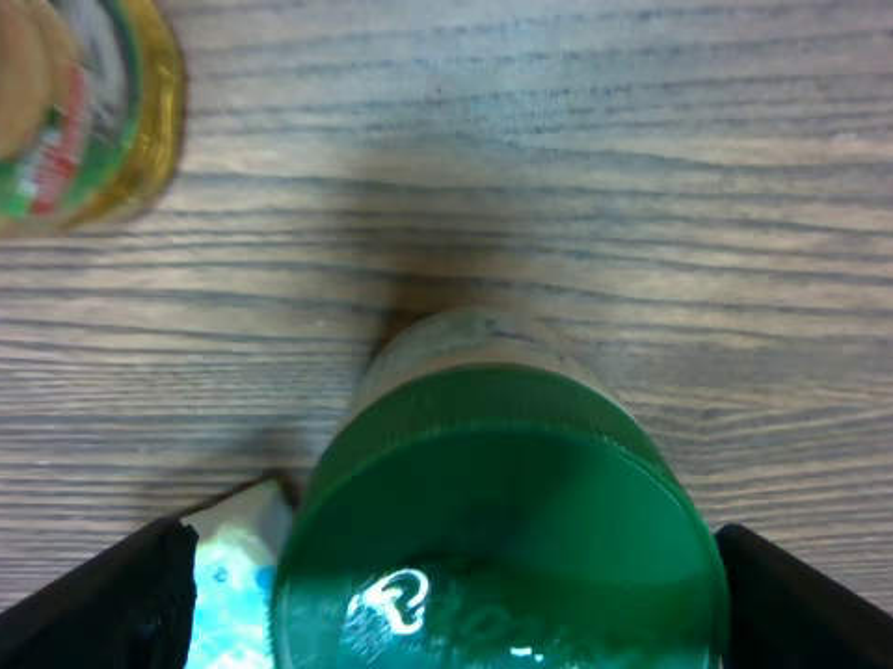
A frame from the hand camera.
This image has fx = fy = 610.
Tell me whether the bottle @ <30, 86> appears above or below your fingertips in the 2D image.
above

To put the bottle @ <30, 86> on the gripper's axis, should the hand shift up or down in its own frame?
up

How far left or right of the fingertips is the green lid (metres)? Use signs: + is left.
-0.005

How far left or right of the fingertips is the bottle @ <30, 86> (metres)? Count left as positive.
0.070

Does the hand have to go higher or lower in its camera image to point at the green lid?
up

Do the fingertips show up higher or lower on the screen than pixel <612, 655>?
higher

